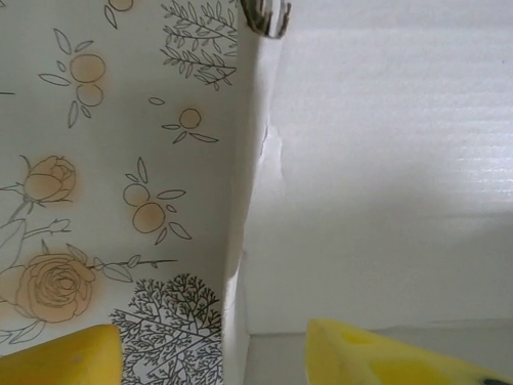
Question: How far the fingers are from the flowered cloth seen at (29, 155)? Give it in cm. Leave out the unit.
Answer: 9.9

